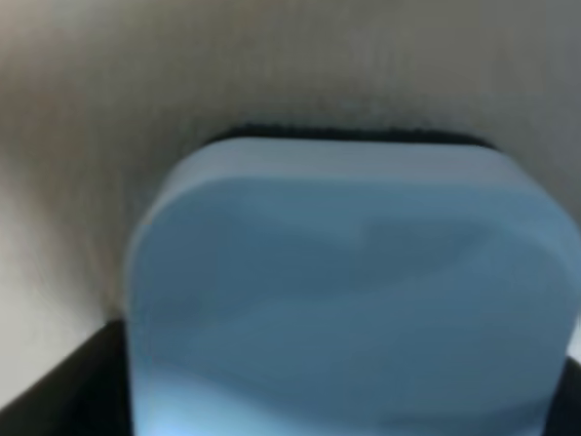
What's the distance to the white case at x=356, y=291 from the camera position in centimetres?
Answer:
7.4 cm
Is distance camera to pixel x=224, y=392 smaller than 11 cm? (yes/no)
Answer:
yes
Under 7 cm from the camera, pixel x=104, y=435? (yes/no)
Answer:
no
